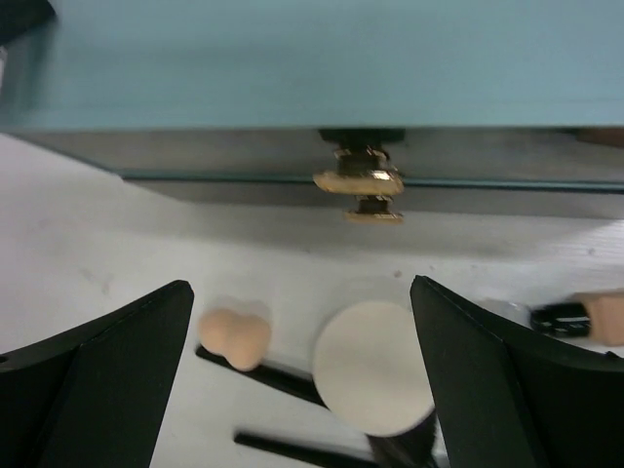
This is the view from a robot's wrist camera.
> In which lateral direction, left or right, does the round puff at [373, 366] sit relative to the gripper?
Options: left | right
right
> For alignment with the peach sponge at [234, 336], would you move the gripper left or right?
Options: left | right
left
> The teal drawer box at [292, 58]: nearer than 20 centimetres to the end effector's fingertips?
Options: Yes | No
Yes
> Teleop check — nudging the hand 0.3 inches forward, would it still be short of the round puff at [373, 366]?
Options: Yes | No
Yes
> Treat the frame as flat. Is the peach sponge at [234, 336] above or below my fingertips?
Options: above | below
below
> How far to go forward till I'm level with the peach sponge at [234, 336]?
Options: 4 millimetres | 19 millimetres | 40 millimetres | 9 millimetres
40 millimetres
